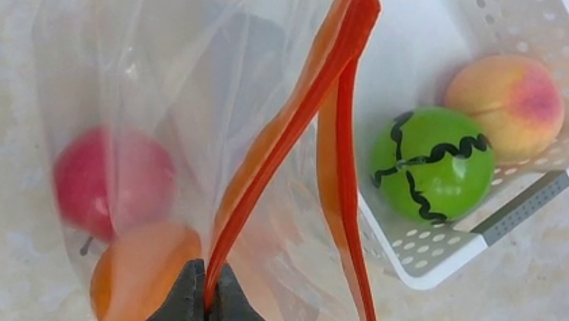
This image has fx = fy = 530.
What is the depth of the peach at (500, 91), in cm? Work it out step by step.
True size ≈ 7.9 cm
Edge pixels: (473, 63), (550, 143)
Size in the image = √((550 − 473)² + (143 − 63)²) = 111 px
Depth = focal length × true size ÷ size in the image = 530 × 7.9 ÷ 111 = 37.7 cm
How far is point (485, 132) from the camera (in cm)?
36.5
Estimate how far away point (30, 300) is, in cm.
36.9
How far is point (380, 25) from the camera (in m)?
0.416
